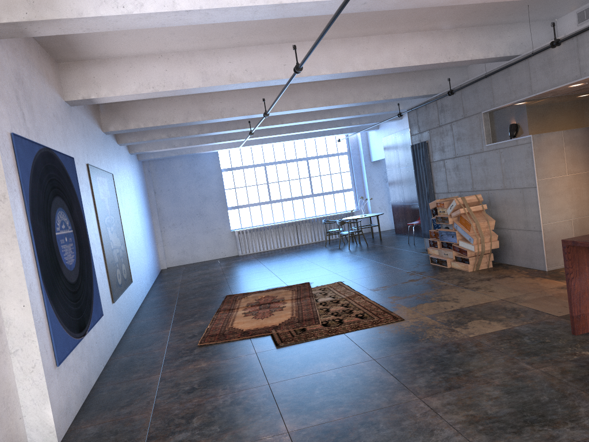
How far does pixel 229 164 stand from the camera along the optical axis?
17.4 metres

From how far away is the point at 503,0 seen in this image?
5348mm

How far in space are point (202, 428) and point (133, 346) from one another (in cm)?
346

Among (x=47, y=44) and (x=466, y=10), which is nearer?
(x=47, y=44)

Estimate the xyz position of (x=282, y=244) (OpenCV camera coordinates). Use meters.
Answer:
(-1.18, 0.44, 17.63)

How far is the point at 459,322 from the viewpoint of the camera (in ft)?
19.9

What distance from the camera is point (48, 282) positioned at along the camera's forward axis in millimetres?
4742

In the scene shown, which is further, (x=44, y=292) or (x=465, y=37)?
(x=465, y=37)

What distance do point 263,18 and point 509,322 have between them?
417 centimetres

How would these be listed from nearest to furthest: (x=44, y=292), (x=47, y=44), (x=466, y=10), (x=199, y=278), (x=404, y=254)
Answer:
(x=44, y=292) < (x=47, y=44) < (x=466, y=10) < (x=404, y=254) < (x=199, y=278)

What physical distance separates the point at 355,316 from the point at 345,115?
22.3 feet

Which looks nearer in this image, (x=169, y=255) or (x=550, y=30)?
(x=550, y=30)

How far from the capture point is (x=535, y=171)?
789 cm

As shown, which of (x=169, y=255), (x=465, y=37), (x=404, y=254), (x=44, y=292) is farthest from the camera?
(x=169, y=255)

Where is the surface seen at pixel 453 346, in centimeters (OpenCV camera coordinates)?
(142, 118, 527)

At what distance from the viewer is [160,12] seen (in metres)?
4.28

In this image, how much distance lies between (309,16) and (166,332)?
498 cm

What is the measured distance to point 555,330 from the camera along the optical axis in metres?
5.27

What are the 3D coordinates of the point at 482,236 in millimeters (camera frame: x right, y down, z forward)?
(2812, 69, 8623)

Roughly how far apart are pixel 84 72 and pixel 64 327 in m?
3.60

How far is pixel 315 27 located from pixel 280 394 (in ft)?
15.7

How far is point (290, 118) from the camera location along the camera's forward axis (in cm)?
1214

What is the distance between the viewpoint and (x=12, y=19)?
4.01m
